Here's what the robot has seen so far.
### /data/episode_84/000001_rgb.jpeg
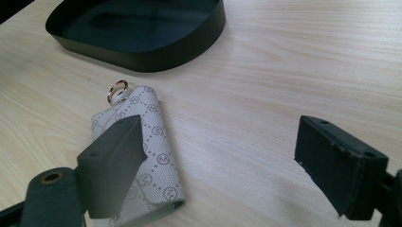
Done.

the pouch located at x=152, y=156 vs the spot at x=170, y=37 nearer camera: pouch located at x=152, y=156
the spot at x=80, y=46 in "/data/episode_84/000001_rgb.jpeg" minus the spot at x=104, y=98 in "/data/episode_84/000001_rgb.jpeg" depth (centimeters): 3.6
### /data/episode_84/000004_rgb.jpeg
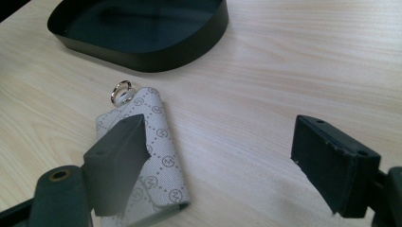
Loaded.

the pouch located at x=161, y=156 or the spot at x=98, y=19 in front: pouch located at x=161, y=156
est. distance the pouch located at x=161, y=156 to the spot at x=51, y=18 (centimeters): 32.8
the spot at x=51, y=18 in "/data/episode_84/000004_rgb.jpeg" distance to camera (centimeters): 32.2
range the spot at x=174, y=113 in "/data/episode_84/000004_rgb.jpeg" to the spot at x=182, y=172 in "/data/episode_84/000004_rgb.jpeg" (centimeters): 5.7
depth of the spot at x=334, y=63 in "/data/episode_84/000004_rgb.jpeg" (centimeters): 17.7
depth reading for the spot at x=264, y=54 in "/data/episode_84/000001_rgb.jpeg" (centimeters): 20.2
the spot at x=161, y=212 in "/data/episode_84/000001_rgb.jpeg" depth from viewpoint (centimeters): 13.8
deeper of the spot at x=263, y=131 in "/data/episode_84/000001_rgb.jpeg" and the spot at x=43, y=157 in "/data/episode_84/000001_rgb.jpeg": spot at x=43, y=157 in "/data/episode_84/000001_rgb.jpeg"
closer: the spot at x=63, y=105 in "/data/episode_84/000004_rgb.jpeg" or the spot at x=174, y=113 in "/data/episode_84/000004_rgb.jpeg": spot at x=174, y=113 in "/data/episode_84/000004_rgb.jpeg"
